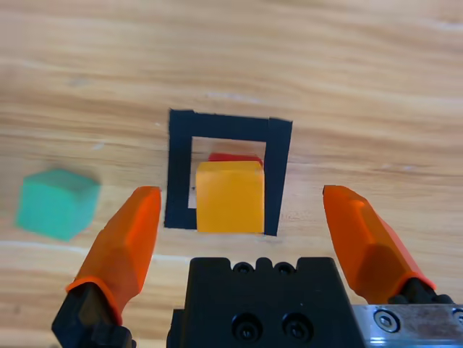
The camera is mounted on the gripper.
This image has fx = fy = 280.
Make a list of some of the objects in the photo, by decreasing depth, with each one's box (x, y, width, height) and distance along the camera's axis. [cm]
1. green cube: [17, 170, 83, 71]; 20.8 cm
2. orange cube: [196, 161, 69, 72]; 16.7 cm

